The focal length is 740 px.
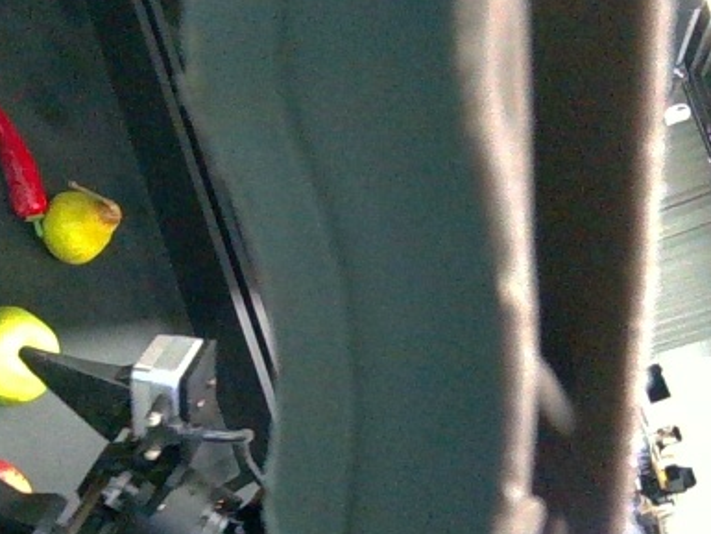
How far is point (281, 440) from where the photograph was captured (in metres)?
0.063

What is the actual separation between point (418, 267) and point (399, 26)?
16mm

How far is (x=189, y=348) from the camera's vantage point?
1.283 ft

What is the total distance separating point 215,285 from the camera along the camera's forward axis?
35.70 inches

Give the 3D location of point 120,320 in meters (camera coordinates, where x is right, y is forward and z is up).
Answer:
(-0.256, 0.785, -0.058)

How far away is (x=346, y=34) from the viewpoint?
5.0 cm

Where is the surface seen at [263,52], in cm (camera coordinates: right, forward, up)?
(-0.6, 5.2, 1.5)

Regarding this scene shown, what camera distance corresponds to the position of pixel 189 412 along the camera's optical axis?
0.380m

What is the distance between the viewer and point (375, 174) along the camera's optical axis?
53 mm

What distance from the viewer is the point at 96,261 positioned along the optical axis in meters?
0.782

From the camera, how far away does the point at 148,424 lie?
368 millimetres

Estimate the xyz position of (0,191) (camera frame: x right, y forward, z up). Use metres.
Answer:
(-0.340, 0.692, 0.073)

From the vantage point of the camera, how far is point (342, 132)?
2.06 inches
